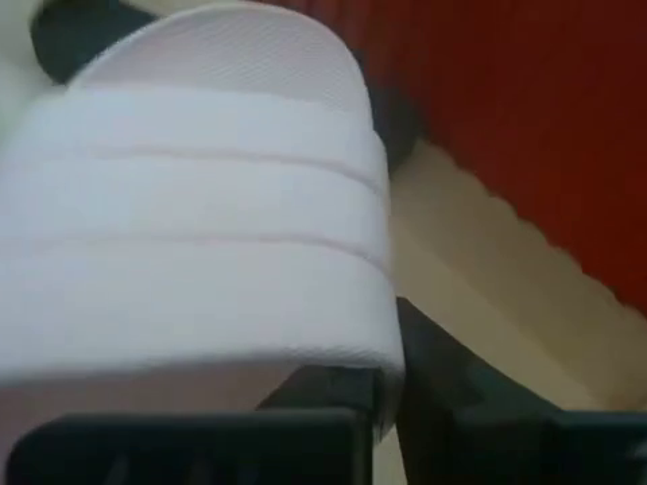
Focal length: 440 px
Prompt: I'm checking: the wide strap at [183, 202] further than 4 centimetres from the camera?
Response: Yes.

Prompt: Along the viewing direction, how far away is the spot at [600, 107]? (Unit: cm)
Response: 25.2 centimetres.

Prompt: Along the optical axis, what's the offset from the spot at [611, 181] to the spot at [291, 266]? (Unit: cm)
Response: -18.8 centimetres.

